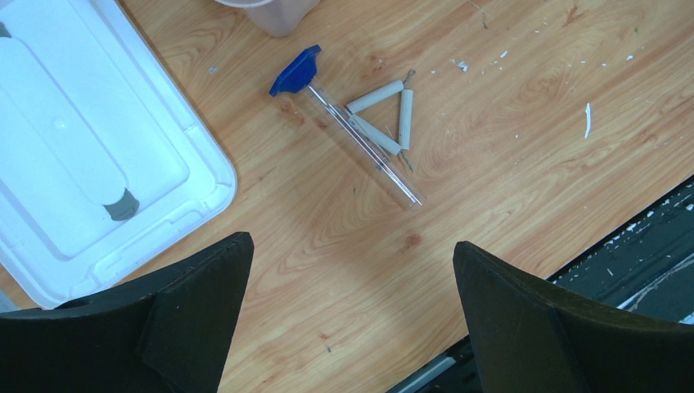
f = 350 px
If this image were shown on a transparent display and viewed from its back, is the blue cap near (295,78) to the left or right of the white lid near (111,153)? left
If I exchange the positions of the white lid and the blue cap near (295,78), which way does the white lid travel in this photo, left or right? right
